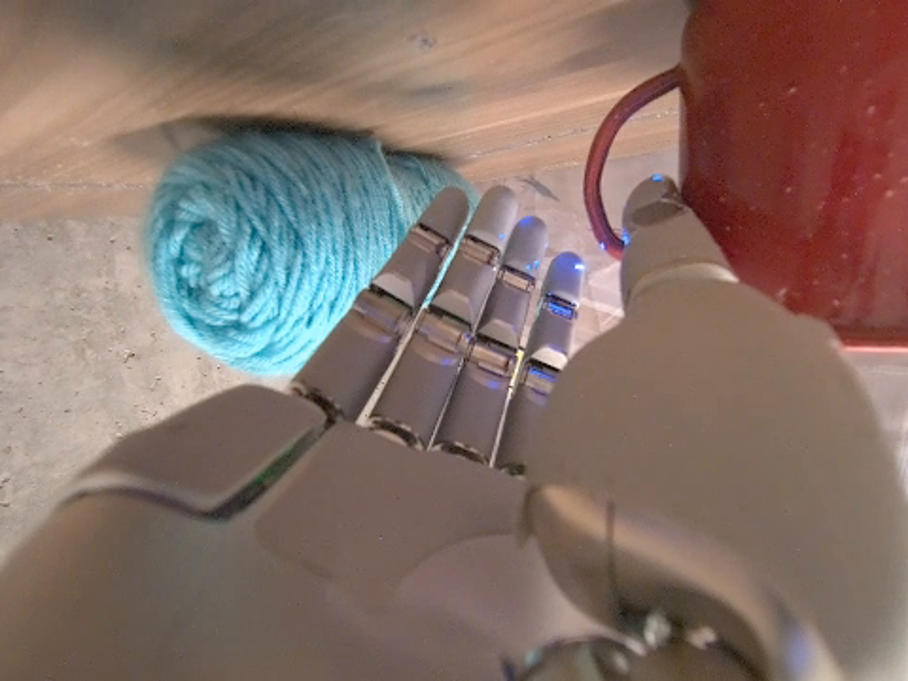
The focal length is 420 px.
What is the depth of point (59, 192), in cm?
25.5
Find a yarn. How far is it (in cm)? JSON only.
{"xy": [258, 248], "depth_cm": 15.5}
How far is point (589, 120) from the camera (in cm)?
25.8
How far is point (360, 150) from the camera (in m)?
0.203
